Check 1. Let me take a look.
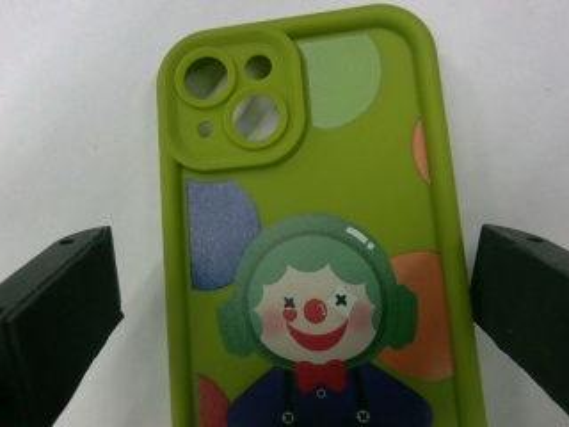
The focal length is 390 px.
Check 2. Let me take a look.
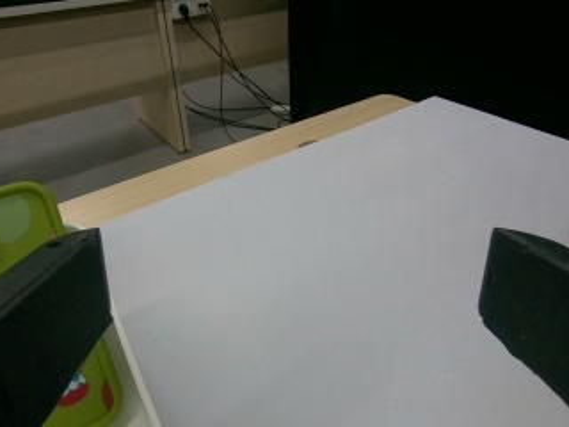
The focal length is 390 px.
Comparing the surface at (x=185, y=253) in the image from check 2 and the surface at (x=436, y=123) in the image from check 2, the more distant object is the surface at (x=436, y=123) in the image from check 2.
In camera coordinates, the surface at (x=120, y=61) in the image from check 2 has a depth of 1.501 m.
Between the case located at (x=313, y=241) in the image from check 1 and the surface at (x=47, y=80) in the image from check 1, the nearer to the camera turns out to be the case located at (x=313, y=241) in the image from check 1.
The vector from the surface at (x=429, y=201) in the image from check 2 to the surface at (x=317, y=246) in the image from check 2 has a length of 0.152 m.
